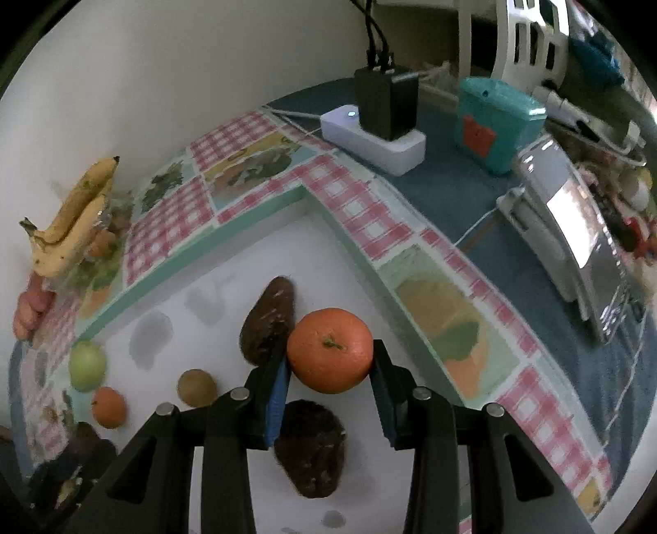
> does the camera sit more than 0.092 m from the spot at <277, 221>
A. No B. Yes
B
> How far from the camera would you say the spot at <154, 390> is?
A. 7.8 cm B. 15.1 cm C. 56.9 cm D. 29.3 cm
B
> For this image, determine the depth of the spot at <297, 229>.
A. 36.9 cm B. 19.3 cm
B
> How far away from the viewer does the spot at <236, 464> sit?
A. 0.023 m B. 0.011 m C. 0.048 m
C
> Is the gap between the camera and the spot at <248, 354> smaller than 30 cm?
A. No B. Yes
B
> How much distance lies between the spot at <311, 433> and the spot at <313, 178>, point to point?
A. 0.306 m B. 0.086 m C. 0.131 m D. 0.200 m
D
